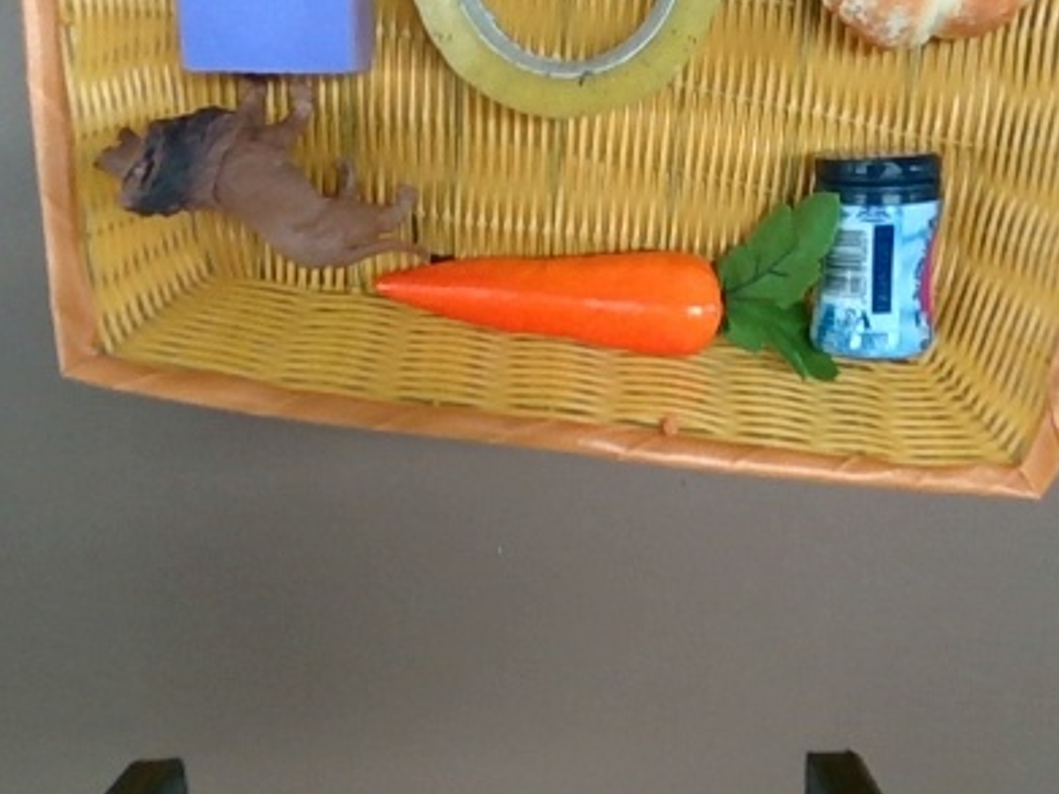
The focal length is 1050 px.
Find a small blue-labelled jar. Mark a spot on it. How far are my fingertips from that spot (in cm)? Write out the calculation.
Where the fingertips would meet: at (500, 771), depth ≈ 16.4 cm
Small blue-labelled jar: at (873, 296), depth ≈ 40.8 cm
Forward = object depth - fingertip depth = 40.8 - 16.4 = 24.4 cm
Right of the fingertips ≈ 12.9 cm
Down from the fingertips ≈ -9.6 cm
Straight-line distance = √(forward² + right² + down²) = √(24.4² + 12.9² + (-9.6)²) = 29.2 cm
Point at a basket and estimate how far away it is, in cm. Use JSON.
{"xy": [1041, 112], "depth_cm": 40.9}
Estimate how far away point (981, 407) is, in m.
0.438
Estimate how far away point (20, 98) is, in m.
0.432
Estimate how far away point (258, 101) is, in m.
0.420
